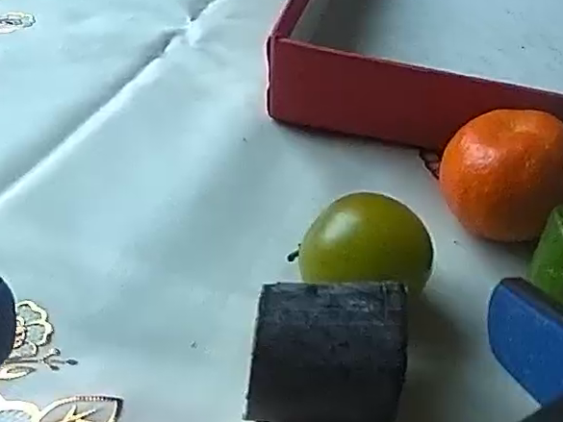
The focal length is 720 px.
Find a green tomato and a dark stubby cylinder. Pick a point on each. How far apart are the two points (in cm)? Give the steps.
Green tomato: at (367, 235), depth ≈ 18.0 cm
Dark stubby cylinder: at (329, 347), depth ≈ 14.4 cm
Difference in the image plane ≈ 2.2 cm
Depth difference = 18.0 − 14.4 = 3.6 cm
Distance = √(difference in the image plane² + depth difference²) = √(2.2² + 3.6²) = 4.2 cm
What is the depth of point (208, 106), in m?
0.28
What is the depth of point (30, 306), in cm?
18.9
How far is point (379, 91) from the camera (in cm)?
24.3
